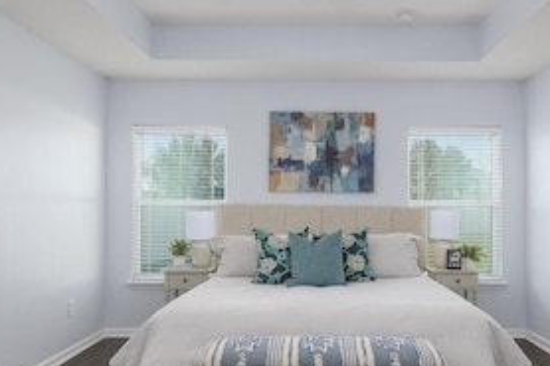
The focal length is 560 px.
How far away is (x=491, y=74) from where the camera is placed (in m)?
4.89

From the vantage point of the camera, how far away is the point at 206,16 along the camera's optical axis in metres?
4.53

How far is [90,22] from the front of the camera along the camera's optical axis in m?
3.86

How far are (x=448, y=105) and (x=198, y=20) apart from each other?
2.38 metres

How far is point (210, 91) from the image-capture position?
538 centimetres

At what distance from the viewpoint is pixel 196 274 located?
188 inches

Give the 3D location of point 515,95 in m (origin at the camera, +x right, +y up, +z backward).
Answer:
(2.28, 0.82, -5.15)

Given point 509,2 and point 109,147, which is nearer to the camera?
point 509,2

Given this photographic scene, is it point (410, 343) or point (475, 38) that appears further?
point (475, 38)

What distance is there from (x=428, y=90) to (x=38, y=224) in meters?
3.49

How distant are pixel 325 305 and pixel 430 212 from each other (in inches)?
86.6

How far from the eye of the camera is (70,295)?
15.3ft

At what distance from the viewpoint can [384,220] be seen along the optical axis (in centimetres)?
503

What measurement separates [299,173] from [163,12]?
181 cm

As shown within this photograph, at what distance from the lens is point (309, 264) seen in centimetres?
393

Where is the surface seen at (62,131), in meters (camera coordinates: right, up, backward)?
(-1.64, 0.40, -4.57)

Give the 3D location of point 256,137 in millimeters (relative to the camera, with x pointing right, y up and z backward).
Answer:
(-155, 420, -5308)

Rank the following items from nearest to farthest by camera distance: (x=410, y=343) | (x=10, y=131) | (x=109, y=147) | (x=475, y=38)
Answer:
(x=410, y=343) → (x=10, y=131) → (x=475, y=38) → (x=109, y=147)

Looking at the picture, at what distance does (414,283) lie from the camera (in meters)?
3.88

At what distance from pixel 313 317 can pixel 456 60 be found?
2.67 meters

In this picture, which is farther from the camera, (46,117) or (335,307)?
(46,117)

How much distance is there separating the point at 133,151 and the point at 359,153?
2120 mm

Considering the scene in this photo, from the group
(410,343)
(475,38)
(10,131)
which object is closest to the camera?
(410,343)
